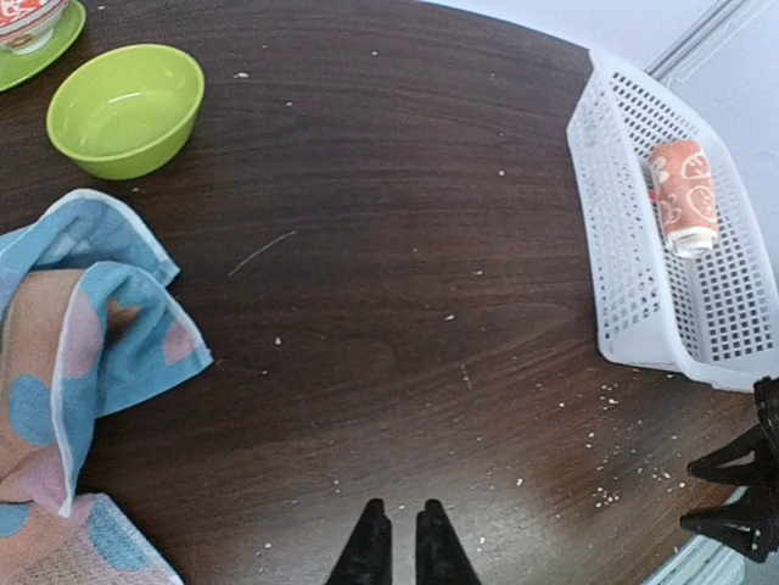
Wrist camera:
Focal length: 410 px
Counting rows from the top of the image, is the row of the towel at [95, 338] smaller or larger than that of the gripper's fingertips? smaller
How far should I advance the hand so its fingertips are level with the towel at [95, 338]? ~7.8 cm
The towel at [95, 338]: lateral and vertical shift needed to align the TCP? left: 15.3 cm, up: 0.4 cm
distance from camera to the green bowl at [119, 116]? ~24.2 cm
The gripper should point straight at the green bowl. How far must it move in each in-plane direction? left: 21.9 cm, up: 11.9 cm
